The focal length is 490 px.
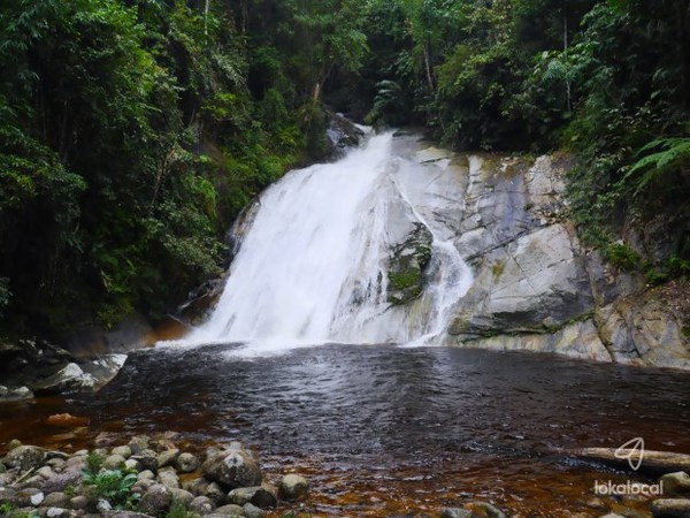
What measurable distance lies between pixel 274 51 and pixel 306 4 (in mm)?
2762

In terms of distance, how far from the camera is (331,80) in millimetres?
32031

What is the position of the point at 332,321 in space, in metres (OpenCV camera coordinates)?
(-0.35, 1.79, 13.89)

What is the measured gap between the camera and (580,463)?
485 centimetres

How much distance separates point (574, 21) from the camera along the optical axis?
1647 centimetres

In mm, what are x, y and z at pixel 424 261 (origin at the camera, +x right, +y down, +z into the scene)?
(2339, 84, 14219)

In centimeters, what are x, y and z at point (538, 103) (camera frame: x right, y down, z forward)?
(662, -533, 1661)

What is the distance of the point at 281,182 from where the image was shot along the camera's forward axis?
20.0m

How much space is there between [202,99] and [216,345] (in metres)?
9.23

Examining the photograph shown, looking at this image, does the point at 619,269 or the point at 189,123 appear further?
the point at 189,123

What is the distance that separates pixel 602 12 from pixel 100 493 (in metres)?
15.1

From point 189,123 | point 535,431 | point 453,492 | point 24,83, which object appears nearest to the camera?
point 453,492

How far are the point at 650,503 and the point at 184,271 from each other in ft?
41.4

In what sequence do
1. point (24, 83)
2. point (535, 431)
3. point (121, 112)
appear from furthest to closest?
1. point (121, 112)
2. point (24, 83)
3. point (535, 431)

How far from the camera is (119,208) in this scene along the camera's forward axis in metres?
11.8

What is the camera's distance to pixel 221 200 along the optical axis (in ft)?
56.1

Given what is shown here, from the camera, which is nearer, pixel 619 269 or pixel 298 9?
pixel 619 269

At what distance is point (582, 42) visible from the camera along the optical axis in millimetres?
13922

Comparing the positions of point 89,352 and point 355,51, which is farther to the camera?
point 355,51

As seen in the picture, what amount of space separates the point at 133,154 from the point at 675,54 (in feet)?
41.3

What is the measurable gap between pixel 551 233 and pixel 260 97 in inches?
628

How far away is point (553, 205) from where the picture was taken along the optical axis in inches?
547

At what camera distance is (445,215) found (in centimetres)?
1576
